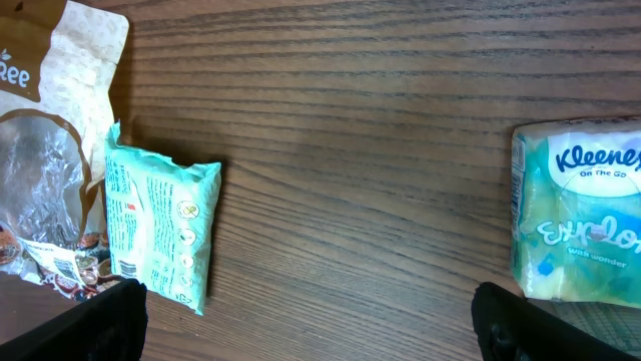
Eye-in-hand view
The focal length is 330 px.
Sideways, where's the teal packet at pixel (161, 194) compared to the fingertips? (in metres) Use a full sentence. Measured left/right from the fingertips, the teal packet at pixel (161, 194) sits 0.090 m left.
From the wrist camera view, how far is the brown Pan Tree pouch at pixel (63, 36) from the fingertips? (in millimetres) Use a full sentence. Right now, the brown Pan Tree pouch at pixel (63, 36) is 211 mm from the gripper tips.
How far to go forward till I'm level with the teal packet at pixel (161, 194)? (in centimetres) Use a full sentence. The forward offset of the teal packet at pixel (161, 194) from the gripper's fingertips along the approach axis is 9.3 cm.
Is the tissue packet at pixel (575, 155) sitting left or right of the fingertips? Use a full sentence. In this image, the tissue packet at pixel (575, 155) sits on the gripper's right.
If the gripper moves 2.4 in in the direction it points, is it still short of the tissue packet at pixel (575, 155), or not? No.
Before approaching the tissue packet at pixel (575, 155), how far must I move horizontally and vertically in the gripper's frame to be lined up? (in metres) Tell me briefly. You'd move 0.097 m right and 0.029 m up.
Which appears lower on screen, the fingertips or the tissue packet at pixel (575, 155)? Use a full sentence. In the image, the fingertips appear lower than the tissue packet at pixel (575, 155).
